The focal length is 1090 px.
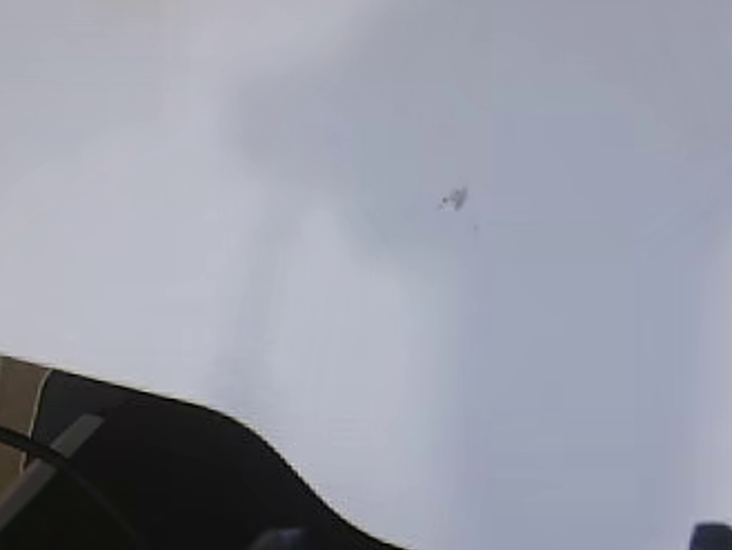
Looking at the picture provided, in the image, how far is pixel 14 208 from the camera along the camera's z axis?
0.328m

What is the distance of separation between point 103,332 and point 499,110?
0.423 ft

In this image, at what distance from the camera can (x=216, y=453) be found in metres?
0.835

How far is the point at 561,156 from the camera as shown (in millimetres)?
285

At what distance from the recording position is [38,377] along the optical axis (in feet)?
3.858

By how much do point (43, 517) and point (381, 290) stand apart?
20.31 inches

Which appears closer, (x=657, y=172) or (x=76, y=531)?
(x=657, y=172)

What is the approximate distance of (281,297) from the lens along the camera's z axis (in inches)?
12.12

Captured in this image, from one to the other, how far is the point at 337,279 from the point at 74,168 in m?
0.082

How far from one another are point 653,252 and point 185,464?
598 millimetres

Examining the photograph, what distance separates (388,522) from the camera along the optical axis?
0.990ft

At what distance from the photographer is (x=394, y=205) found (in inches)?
11.74

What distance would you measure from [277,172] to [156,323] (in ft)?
0.182

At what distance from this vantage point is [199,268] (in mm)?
314

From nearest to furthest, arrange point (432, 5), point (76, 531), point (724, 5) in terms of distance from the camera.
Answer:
1. point (724, 5)
2. point (432, 5)
3. point (76, 531)

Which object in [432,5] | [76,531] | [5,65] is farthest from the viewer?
[76,531]

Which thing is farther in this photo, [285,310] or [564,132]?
[285,310]

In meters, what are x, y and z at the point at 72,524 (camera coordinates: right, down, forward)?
(-0.189, 0.163, 0.734)

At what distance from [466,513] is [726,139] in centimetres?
12.1

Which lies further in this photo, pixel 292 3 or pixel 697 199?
pixel 292 3

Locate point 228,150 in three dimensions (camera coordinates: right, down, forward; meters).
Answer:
(-0.037, -0.034, 0.310)

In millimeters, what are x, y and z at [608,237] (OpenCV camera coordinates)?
(64, -10, 282)

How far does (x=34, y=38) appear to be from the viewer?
324mm
